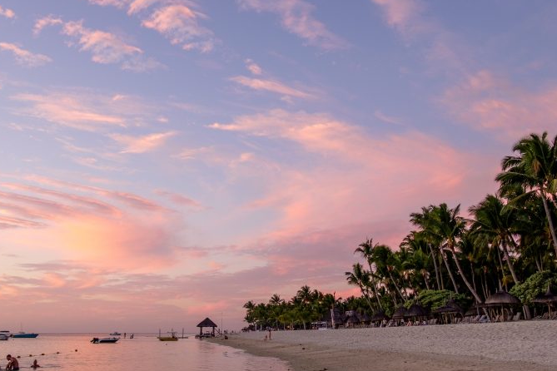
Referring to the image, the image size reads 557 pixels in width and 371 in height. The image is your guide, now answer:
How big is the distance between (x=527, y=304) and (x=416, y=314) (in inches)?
540

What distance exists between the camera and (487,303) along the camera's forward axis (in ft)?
153

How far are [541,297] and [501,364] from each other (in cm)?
2985

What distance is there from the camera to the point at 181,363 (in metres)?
46.6

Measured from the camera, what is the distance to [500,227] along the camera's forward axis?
57119 mm

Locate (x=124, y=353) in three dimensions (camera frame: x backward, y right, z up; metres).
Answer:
(-74.48, -23.40, -25.53)

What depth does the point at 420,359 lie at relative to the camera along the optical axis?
26.9 metres

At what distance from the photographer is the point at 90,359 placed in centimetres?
5685

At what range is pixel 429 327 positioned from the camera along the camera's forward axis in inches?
1597

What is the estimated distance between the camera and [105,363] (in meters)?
48.2

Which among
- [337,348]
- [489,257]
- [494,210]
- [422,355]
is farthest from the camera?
[489,257]

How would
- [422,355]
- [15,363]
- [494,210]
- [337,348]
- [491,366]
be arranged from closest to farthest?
[491,366], [422,355], [15,363], [337,348], [494,210]

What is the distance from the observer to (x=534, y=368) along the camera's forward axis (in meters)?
18.7

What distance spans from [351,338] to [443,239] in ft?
84.4

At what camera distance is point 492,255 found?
228ft

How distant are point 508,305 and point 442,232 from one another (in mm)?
14607

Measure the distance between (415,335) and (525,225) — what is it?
25678 mm

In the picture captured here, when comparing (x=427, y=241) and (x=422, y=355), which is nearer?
(x=422, y=355)

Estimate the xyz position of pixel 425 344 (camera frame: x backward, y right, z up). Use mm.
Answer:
(-32956, 9700, -10602)

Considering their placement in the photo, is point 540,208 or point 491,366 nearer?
point 491,366

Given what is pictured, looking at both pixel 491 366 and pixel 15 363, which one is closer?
pixel 491 366

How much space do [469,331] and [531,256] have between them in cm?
3897

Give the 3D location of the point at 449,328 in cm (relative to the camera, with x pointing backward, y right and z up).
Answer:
(-3507, 1199, -1008)
